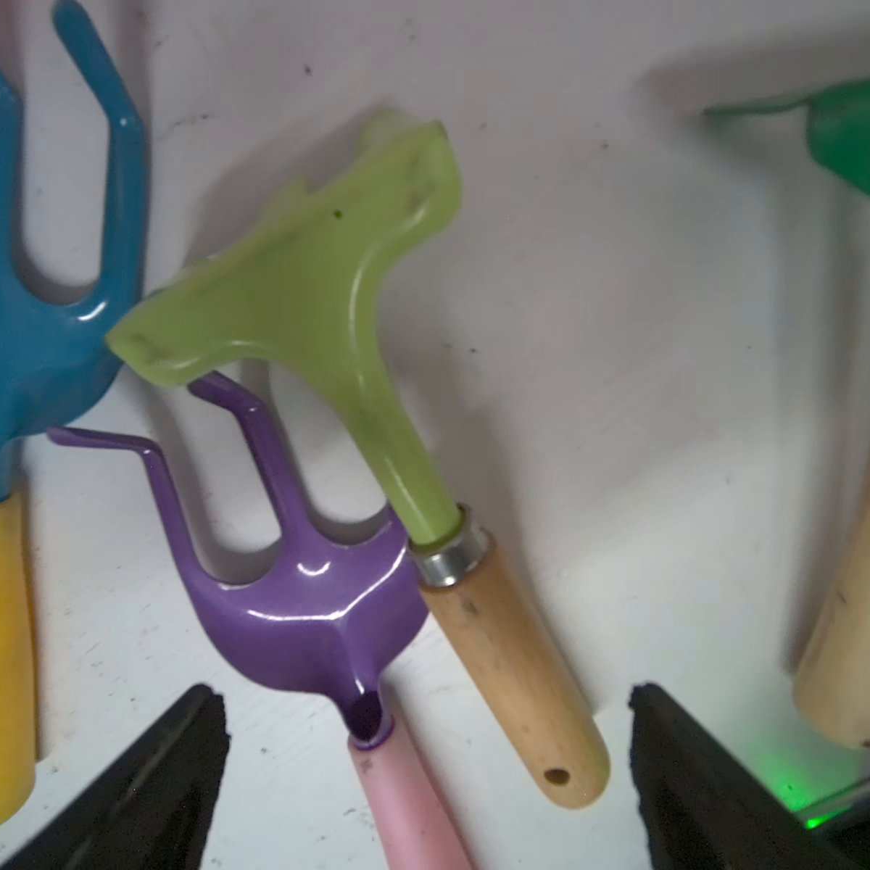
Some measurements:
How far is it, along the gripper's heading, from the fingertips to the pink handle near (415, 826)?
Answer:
18 mm.
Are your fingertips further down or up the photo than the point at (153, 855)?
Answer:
Up.
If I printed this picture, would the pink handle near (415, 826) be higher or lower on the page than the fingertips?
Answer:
Lower.
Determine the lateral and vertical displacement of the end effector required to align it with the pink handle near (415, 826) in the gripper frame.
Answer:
Left by 2 mm; down by 76 mm.
